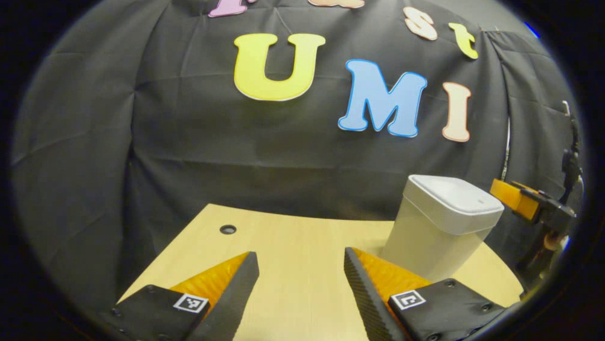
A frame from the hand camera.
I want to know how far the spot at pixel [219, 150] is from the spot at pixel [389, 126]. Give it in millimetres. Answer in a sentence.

Measured in 3D, the distance from the spot at pixel [219, 150] to the spot at pixel [389, 126] is 692 millimetres.

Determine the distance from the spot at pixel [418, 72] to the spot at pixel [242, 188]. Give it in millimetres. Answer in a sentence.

A straight line from the spot at pixel [418, 72] to the spot at pixel [242, 188] would be 958 millimetres long.

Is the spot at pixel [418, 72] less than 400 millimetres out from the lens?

no

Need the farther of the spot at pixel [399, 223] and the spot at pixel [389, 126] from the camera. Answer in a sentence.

Between the spot at pixel [399, 223] and the spot at pixel [389, 126], the more distant from the lens is the spot at pixel [389, 126].

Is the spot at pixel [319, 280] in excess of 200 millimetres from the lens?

yes

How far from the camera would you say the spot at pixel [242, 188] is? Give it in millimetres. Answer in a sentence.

From where the picture was taken, the spot at pixel [242, 188] is about 771 millimetres away.

